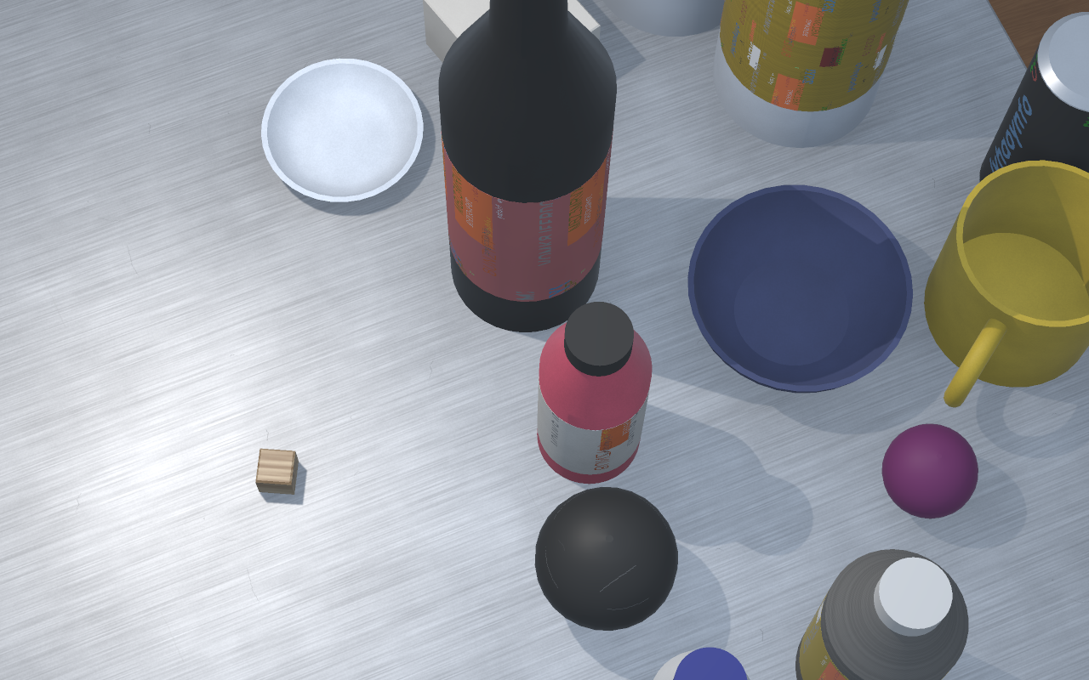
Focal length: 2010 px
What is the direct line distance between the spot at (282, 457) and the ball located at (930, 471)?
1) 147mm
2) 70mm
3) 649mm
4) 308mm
4) 308mm
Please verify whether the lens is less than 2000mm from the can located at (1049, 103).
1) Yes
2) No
1) Yes
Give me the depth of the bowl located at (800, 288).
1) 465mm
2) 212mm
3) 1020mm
3) 1020mm
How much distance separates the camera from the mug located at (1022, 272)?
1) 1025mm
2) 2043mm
1) 1025mm
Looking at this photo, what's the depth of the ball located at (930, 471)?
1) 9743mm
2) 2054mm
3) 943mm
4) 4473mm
3) 943mm
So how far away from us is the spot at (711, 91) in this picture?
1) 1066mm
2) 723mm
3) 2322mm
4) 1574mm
1) 1066mm
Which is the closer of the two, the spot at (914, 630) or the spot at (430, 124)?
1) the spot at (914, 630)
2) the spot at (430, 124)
1) the spot at (914, 630)
